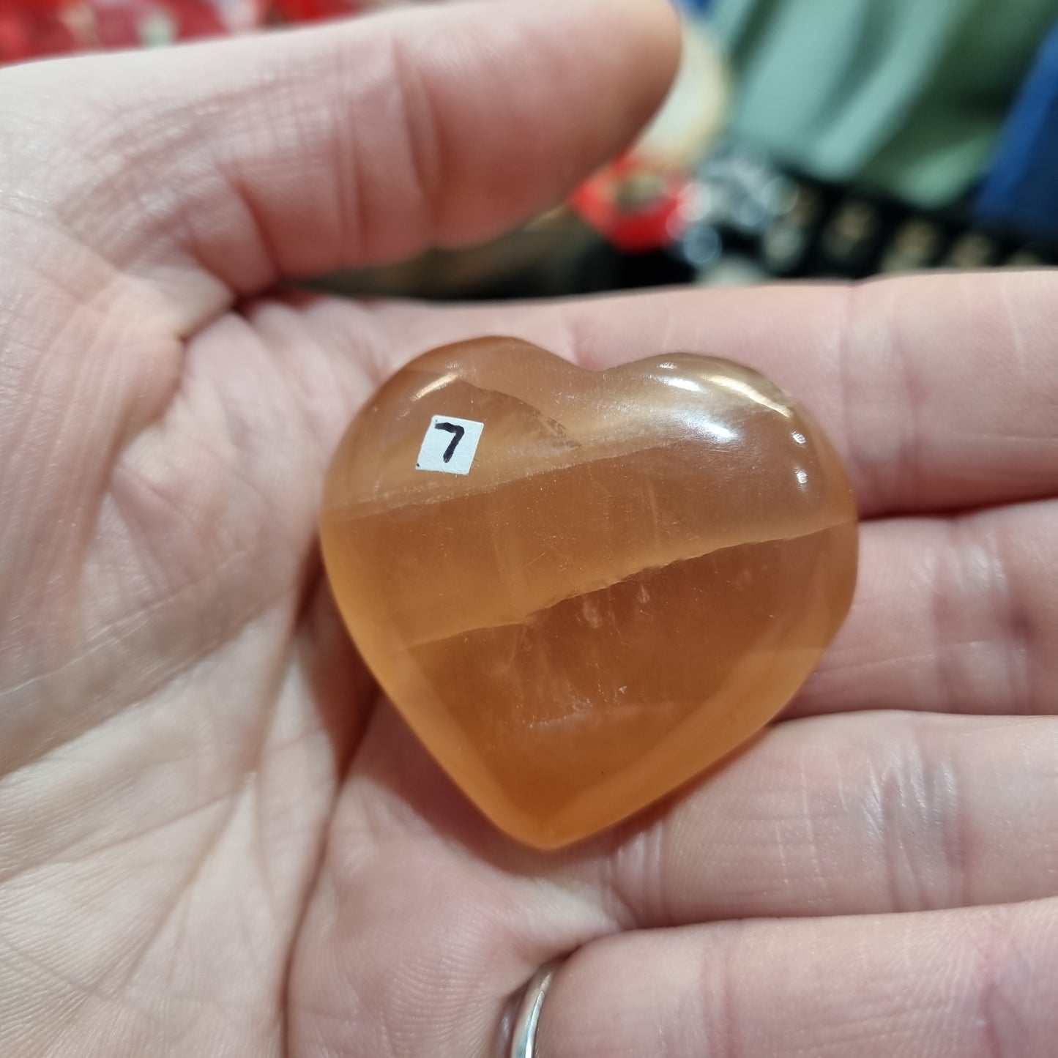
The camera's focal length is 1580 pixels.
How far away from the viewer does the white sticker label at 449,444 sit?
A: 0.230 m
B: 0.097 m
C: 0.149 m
C
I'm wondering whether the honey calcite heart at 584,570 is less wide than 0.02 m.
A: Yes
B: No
B
